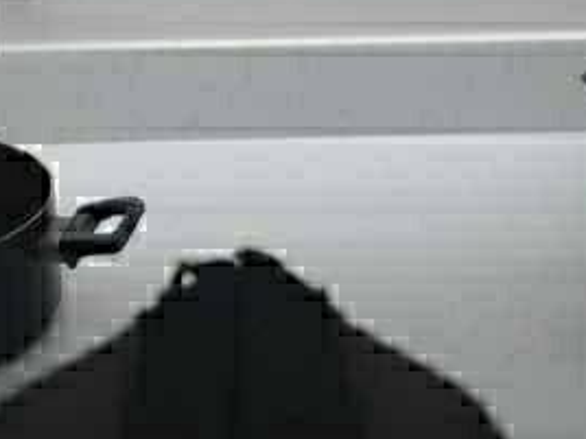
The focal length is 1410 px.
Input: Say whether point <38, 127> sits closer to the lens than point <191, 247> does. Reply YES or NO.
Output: NO
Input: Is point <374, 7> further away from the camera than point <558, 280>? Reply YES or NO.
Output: YES
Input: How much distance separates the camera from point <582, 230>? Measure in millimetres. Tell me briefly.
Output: The depth of point <582, 230> is 1100 millimetres.
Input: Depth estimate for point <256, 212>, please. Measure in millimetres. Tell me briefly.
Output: The z-distance from the camera to point <256, 212> is 1119 millimetres.
